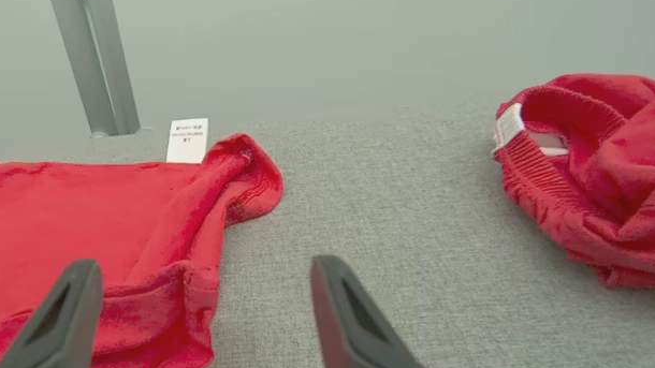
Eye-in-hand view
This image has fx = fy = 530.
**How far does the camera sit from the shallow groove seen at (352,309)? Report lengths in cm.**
Around 9.6 cm

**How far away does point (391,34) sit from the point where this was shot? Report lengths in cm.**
Around 71.6 cm

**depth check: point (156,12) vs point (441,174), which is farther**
Point (156,12)

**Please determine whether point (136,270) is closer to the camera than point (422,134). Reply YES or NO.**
YES

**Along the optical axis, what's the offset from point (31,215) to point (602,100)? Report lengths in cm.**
Around 5.3 cm

